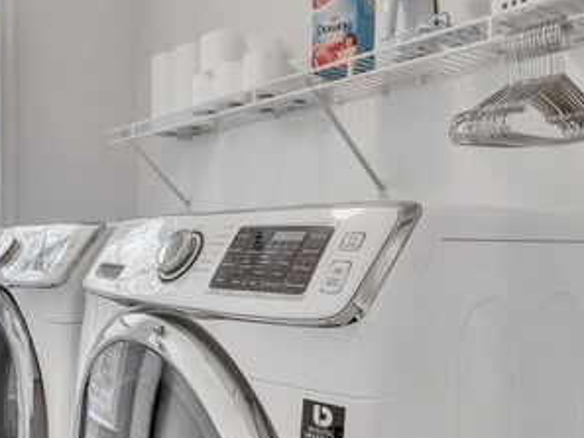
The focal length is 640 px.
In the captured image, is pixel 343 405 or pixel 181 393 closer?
pixel 343 405

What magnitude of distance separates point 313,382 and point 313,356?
3 centimetres

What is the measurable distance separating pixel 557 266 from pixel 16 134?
80.5 inches

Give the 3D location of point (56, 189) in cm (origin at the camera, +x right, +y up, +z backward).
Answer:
(-97, 12, -251)

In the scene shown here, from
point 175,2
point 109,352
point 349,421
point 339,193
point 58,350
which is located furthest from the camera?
point 175,2

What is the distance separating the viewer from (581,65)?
1.50 metres

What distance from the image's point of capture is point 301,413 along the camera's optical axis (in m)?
0.77

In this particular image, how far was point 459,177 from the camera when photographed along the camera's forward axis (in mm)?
1654

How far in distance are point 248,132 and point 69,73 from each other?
3.01 feet

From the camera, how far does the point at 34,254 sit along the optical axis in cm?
143

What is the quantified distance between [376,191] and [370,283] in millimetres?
1116

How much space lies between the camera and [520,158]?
5.09 ft

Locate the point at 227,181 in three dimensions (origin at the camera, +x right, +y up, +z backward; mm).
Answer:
(-238, 131, -2280)

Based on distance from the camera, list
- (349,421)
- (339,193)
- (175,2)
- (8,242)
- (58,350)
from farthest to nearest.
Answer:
1. (175,2)
2. (339,193)
3. (8,242)
4. (58,350)
5. (349,421)

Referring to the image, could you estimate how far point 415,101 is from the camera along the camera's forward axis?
1.75 m

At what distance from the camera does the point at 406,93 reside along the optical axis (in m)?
1.76

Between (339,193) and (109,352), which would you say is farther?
(339,193)

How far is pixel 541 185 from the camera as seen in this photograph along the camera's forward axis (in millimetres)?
1520

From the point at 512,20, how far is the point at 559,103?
0.23m

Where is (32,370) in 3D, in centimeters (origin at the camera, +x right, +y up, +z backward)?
(-59, -34, -135)

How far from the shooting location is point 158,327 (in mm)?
952

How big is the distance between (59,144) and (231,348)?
195 cm
